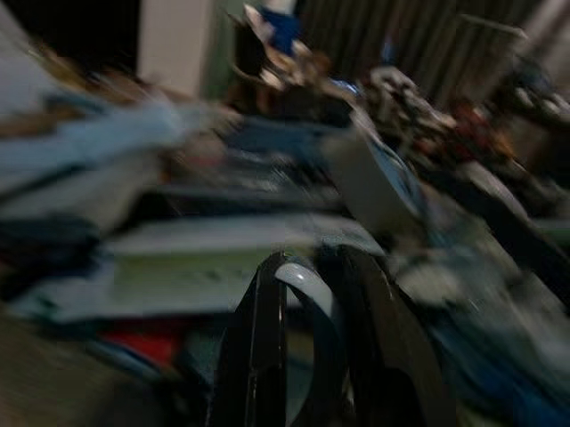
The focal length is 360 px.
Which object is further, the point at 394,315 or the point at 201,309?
the point at 201,309

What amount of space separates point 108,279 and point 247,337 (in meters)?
0.16

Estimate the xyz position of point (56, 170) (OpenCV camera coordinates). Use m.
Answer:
(-0.145, -0.025, 0.229)

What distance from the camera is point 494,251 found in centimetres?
25.1

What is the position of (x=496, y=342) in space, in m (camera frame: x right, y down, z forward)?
(0.126, 0.080, 0.215)

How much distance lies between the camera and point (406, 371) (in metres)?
0.06

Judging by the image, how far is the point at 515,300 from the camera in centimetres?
22.1

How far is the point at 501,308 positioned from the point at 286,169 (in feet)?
0.59

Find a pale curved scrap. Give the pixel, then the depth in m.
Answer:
(307, 285), 0.086 m

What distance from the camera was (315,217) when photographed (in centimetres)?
25.7

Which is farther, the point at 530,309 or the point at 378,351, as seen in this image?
the point at 530,309

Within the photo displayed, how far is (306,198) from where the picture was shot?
0.894 feet

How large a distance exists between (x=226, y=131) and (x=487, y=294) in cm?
22.5

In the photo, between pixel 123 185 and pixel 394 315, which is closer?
pixel 394 315

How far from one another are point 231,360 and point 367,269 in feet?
0.12

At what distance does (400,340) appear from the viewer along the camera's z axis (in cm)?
6.9

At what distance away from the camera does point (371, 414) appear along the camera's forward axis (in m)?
0.07

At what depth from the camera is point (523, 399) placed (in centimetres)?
21.5
